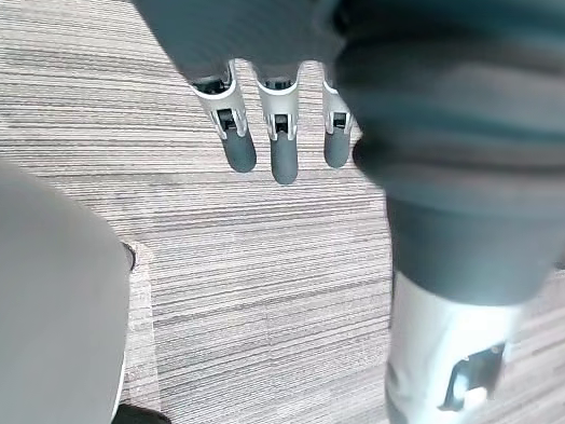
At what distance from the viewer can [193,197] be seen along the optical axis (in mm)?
542

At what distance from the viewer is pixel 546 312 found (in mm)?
841

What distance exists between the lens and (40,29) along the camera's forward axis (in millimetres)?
486

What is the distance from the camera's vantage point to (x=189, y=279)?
530mm

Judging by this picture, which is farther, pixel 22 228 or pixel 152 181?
pixel 152 181

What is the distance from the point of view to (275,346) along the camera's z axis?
1.873 ft

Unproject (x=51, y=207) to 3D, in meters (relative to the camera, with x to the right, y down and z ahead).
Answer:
(-0.126, -0.002, 0.188)

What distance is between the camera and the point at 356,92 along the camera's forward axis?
60 millimetres

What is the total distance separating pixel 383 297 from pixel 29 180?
62.2 cm

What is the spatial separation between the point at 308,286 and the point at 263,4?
0.57 meters

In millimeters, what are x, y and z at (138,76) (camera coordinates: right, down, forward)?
(-222, -211, 527)

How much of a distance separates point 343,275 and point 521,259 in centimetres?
58.8

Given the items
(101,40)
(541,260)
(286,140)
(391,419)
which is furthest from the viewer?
(101,40)

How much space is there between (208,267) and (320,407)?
0.34 metres

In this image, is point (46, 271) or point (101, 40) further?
point (101, 40)

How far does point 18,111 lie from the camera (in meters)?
0.47

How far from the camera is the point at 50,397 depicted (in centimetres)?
15.3

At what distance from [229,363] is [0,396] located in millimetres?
446

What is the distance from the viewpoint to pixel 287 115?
0.14 meters

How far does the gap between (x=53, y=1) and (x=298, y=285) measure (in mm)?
575

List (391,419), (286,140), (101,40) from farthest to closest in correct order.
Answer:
(101,40)
(286,140)
(391,419)

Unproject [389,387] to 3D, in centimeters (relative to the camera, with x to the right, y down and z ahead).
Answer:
(3.0, 5.0, 8.9)

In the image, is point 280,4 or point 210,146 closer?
point 280,4
